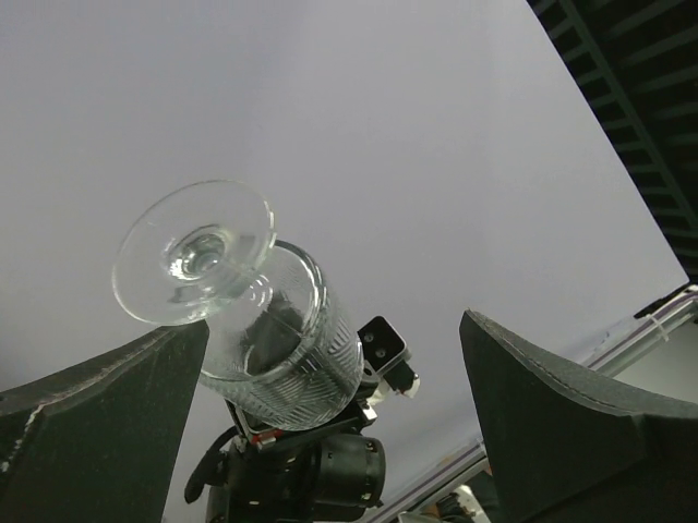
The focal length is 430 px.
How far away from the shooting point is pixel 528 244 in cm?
63.2

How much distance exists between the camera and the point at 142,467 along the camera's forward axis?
0.342 feet

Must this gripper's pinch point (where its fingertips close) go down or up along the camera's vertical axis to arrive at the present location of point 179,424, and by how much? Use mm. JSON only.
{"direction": "down", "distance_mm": 28}

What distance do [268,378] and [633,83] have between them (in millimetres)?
2713

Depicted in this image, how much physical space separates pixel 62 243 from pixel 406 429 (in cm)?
60.0

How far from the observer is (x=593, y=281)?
0.648 metres

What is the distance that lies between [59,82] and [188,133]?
0.191 meters

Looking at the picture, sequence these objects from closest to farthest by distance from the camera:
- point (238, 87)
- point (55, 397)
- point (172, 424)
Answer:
1. point (55, 397)
2. point (172, 424)
3. point (238, 87)

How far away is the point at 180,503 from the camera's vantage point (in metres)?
0.715

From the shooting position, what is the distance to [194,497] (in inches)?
13.00

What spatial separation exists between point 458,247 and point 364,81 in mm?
271

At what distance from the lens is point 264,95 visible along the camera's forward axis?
0.589 metres

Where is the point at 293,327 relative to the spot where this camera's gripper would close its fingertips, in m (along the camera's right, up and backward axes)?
(-0.016, -0.005, -0.019)

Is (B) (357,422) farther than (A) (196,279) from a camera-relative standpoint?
Yes

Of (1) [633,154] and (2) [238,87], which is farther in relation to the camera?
(1) [633,154]

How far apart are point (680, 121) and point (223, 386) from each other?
8.743ft

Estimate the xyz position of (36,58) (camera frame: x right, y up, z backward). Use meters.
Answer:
(-0.436, 0.288, -0.583)

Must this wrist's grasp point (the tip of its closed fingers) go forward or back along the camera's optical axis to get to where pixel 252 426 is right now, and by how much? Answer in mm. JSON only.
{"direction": "forward", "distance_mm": 101}

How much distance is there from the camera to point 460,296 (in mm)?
645

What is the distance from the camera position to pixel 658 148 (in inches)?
88.15

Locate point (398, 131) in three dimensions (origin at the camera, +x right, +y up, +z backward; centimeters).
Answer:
(6.4, 19.0, -59.8)

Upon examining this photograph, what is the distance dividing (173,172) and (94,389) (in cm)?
58.5

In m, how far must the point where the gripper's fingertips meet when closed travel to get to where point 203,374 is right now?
0.061

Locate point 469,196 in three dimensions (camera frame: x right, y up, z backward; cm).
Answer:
(16.9, 10.1, -61.6)

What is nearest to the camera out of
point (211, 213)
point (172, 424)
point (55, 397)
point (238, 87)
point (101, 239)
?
point (55, 397)

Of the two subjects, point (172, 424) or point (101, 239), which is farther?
point (101, 239)

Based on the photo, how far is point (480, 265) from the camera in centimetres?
63.6
